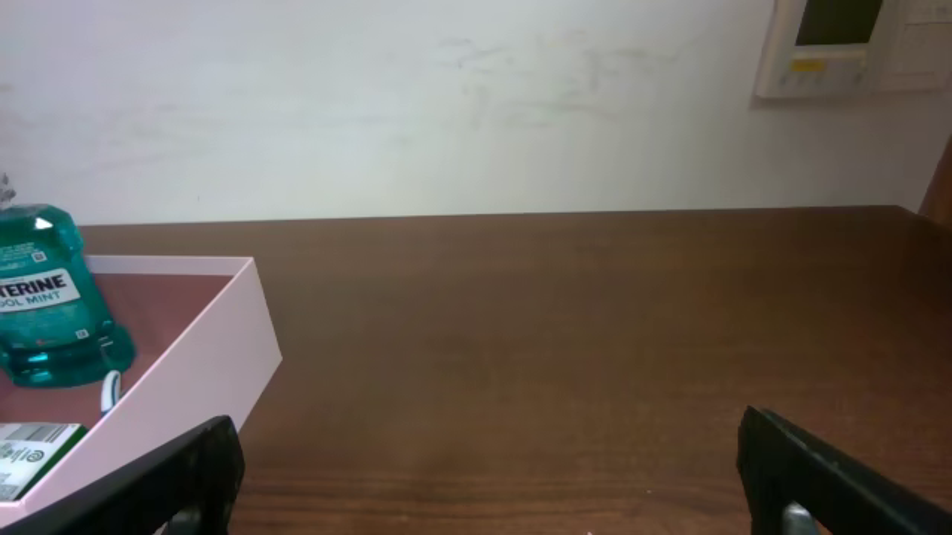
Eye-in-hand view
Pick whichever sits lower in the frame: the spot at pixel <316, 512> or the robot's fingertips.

The spot at pixel <316, 512>.

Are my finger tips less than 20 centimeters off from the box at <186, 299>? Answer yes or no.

No.

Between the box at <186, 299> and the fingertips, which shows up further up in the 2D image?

The box at <186, 299>.

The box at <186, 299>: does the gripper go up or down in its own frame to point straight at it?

Down.

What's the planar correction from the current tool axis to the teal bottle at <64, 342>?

Left by 11.6 inches and down by 4.8 inches.

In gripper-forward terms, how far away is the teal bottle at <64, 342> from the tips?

8.5 inches.

